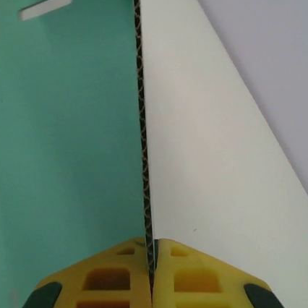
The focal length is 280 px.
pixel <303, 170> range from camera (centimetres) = 50
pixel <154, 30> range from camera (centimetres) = 40
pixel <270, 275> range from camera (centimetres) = 37
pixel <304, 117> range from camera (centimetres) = 46
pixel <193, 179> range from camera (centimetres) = 34
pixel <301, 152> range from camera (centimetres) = 49
